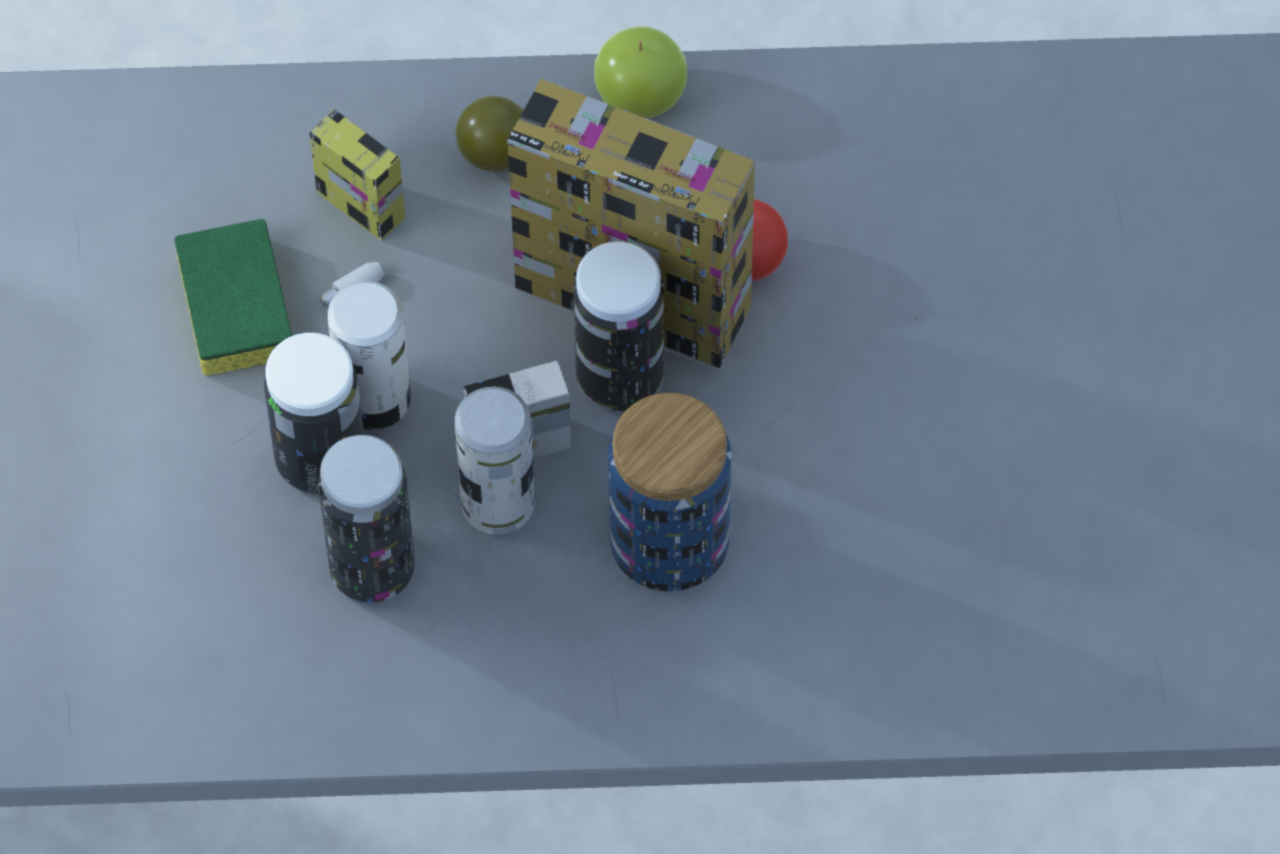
Which of the spot at (1110, 0) or the spot at (230, 351) is the shorter distance from the camera? Answer: The spot at (230, 351) is nearer the lens.
Which of the box at pixel (638, 199) or the spot at (583, 49) is the shorter distance from the camera? Answer: The box at pixel (638, 199) is nearer the lens.
I'm wondering how far the spot at (695, 514) is from the jar at pixel (310, 405). Round it. Answer: Estimated: 0.3 metres.
Is the jar at pixel (310, 405) out past 8 metres from the camera? Write 1 for yes and 0 for no. Answer: 0
